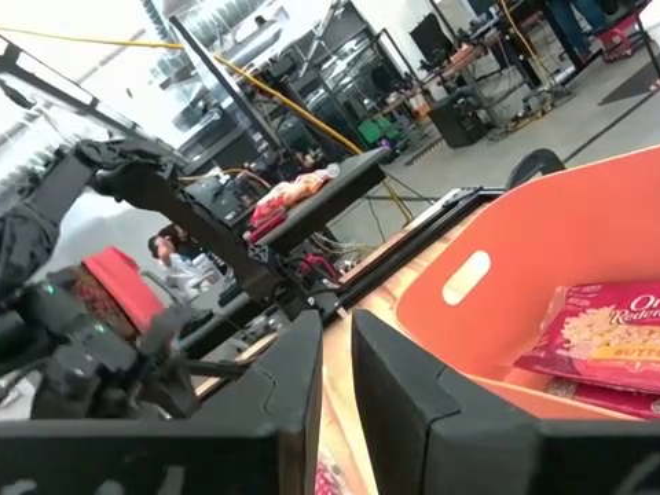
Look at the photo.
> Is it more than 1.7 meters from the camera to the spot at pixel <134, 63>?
yes
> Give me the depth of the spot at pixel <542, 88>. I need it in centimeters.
409.8
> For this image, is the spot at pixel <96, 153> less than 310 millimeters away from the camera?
no
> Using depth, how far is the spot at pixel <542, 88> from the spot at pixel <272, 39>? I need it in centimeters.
264.4
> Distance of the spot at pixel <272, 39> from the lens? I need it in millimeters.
4593
